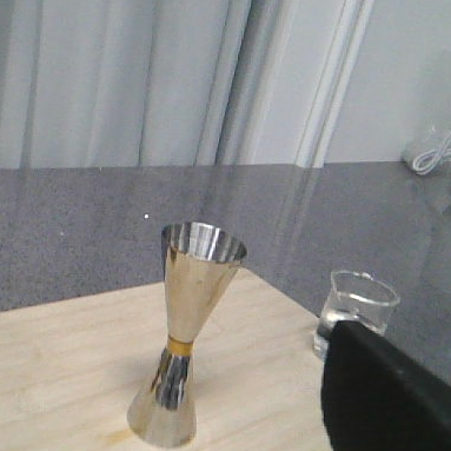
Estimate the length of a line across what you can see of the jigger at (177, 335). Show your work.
True size ≈ 12.5 cm
Edges: (148, 440), (208, 225)
Apparent size = √((208 − 148)² + (440 − 225)²) = 223 px
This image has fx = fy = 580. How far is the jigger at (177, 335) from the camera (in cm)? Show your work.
Distance = focal length × true size ÷ apparent size = 580 × 12.5 ÷ 223 = 32.5 cm
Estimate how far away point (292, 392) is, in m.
0.394
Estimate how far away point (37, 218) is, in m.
0.627
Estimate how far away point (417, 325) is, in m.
0.565
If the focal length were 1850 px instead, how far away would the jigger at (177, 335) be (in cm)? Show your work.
Distance = focal length × true size ÷ apparent size = 1850 × 12.5 ÷ 223 = 103.7 cm
